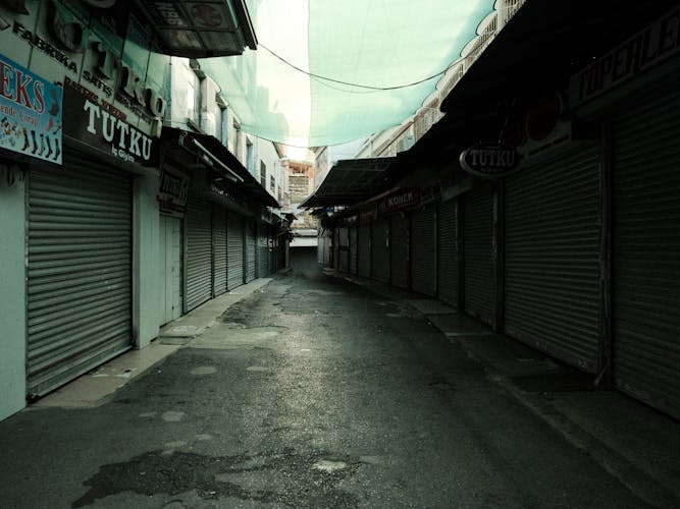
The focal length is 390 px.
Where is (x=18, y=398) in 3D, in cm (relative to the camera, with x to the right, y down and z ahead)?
(-364, 163, 436)

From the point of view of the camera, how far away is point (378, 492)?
118 inches

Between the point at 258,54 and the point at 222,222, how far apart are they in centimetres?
818

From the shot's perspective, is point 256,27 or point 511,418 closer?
point 511,418

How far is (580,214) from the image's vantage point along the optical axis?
592cm

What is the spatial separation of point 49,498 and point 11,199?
3.12m

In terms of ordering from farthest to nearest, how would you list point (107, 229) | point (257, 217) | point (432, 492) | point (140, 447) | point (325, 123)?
point (257, 217) > point (325, 123) > point (107, 229) > point (140, 447) > point (432, 492)

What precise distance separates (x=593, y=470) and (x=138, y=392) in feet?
16.7

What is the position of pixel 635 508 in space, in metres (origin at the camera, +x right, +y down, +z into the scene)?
(2.11, 1.82, 2.83)

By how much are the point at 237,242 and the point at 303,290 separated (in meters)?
3.71

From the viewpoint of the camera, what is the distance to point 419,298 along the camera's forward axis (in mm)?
14531

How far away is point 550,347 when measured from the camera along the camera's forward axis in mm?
6740

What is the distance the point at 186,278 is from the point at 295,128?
16.5 ft

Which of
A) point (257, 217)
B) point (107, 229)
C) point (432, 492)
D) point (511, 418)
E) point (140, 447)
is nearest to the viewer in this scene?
point (432, 492)

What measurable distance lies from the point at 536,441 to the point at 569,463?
412mm

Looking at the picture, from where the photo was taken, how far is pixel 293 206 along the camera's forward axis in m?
45.7

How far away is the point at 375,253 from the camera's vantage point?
2265 centimetres

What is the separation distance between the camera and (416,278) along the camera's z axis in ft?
53.4

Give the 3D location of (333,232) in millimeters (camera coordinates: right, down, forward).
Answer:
(-585, -2003, 35745)

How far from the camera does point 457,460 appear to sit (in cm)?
347

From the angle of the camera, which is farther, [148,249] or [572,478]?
[148,249]

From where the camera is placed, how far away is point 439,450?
364 cm
